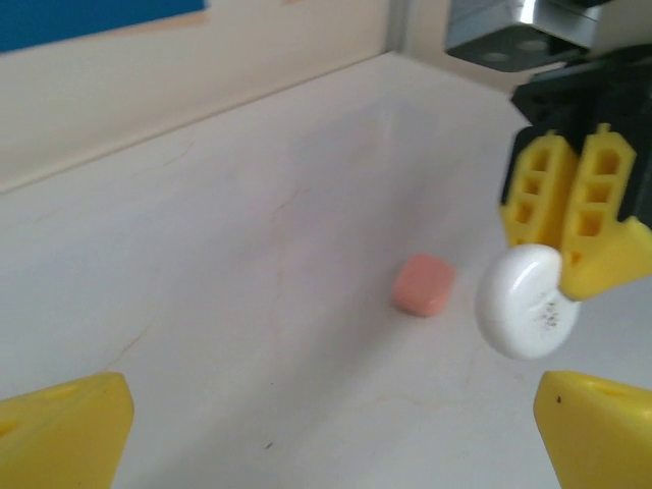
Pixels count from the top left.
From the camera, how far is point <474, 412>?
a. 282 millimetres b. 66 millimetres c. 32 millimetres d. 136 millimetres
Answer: a
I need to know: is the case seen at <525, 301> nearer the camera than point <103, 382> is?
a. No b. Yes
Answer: a
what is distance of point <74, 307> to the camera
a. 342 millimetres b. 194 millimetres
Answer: a
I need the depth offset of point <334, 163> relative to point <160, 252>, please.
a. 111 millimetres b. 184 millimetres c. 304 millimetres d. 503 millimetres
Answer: a
